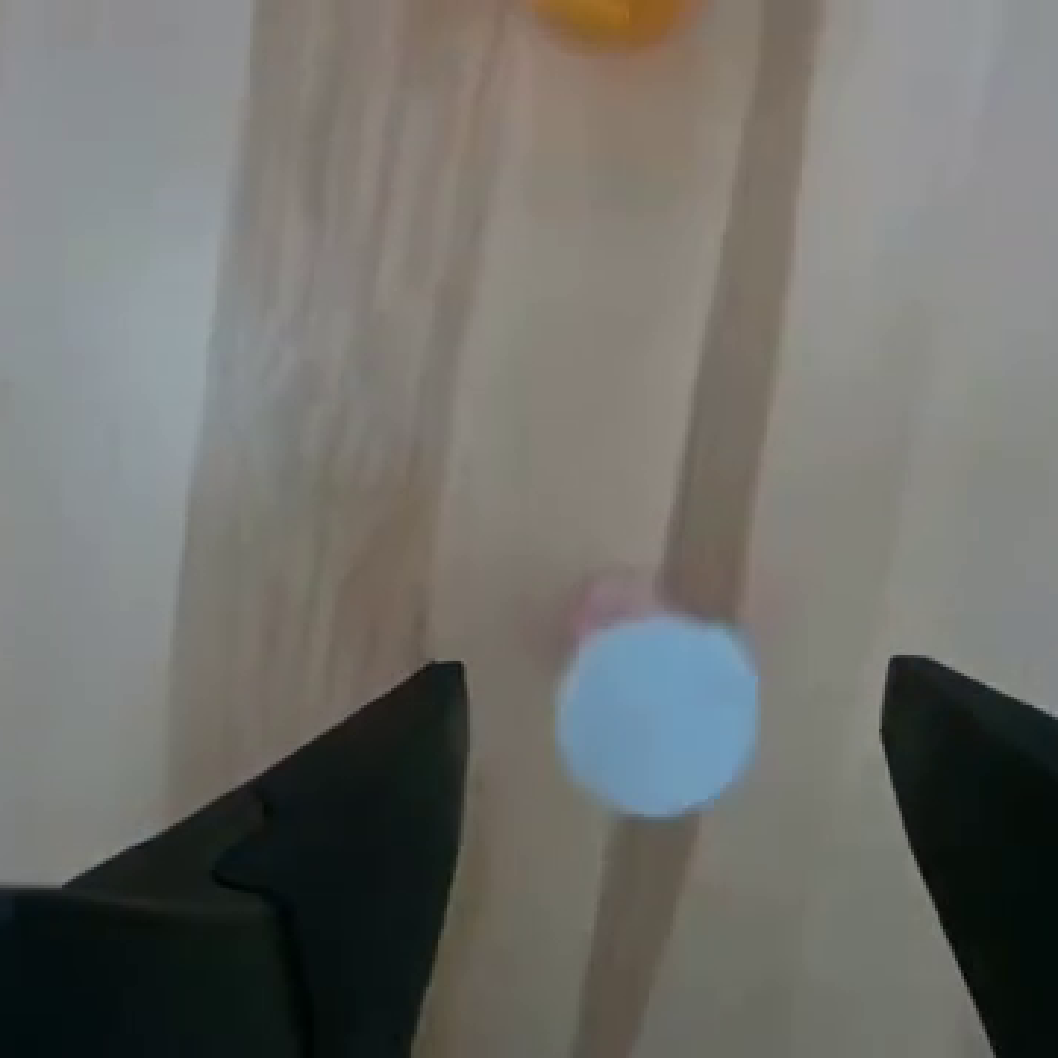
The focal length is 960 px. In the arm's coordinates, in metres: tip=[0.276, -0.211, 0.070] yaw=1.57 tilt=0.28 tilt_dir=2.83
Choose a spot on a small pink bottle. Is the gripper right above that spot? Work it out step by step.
Small pink bottle: at (659, 706)
Where the gripper would land: (653, 672)
Error right in the image ≈ 0.001 m
Error up in the image ≈ -0.005 m
Image right, in the arm's axes = (cos(yaw), sin(yaw)) = (cos(1.57), sin(1.57)) = (0.001, 1.000)
Image up, in the arm's axes = (-sin(yaw), cos(yaw)) = (-1.000, 0.001)
Move = error right × image right + error up × image up = 0.001 × (0.001, 1.000) + (-0.005) × (-1.000, 0.001) = (0.005, 0.001) m
New position = tip + move = (0.276, -0.211) + (0.005, 0.001) = (0.281, -0.210) m
Length of the move = √(0.005² + 0.001²) = 0.005 m
Lined up (within 0.02 m)? 0.005 < 0.02, so yes
